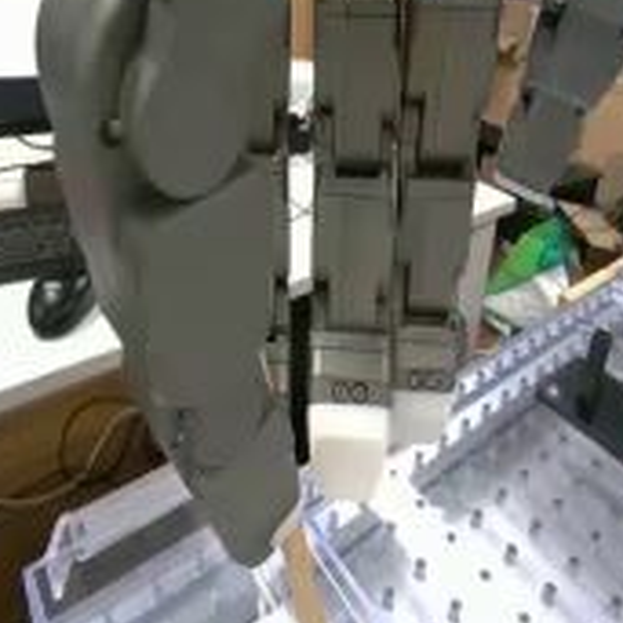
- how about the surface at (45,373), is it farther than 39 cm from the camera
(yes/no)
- yes
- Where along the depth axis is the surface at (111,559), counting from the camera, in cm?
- ~22.7 cm
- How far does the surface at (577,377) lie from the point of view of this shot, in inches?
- ~16.1 in
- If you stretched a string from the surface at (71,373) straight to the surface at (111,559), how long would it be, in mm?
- ~325 mm
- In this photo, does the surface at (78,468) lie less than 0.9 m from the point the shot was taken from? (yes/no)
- no
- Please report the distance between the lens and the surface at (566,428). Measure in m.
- ~0.375 m
